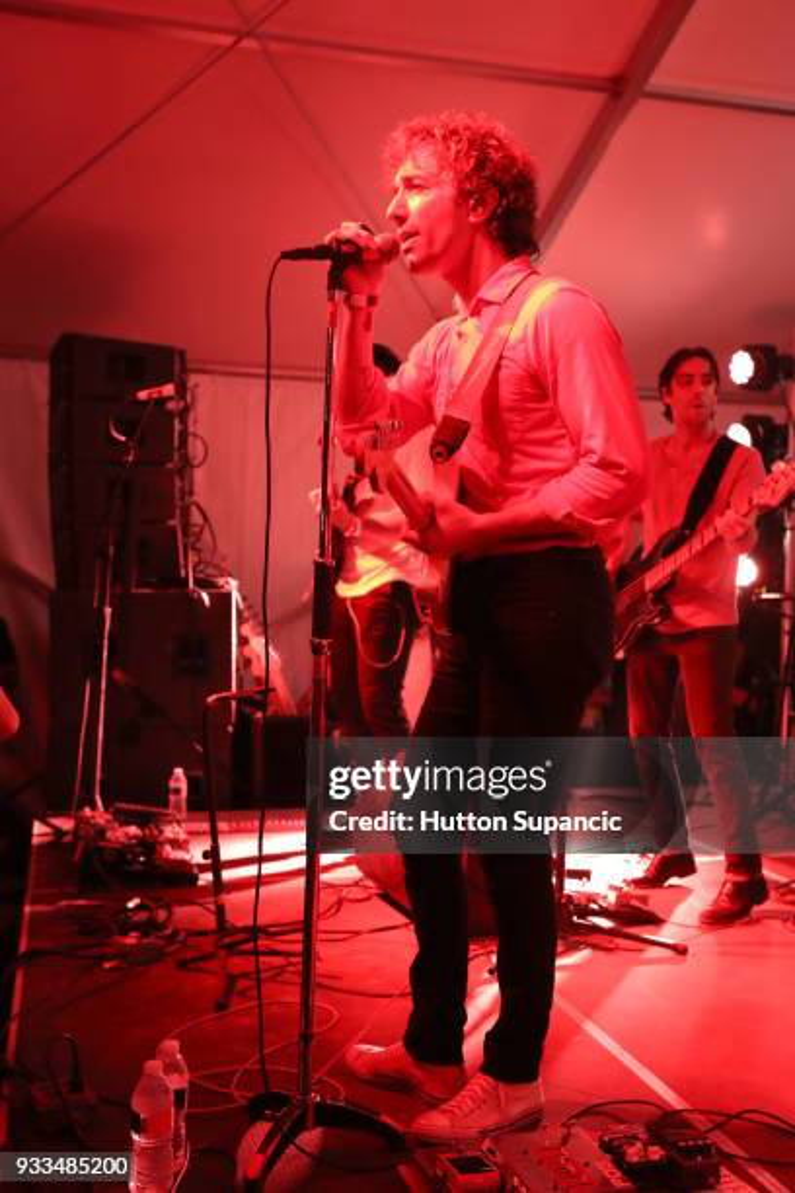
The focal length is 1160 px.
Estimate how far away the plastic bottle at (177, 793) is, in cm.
466.4
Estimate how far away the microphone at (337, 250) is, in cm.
190.8
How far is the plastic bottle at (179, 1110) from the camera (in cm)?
178.1
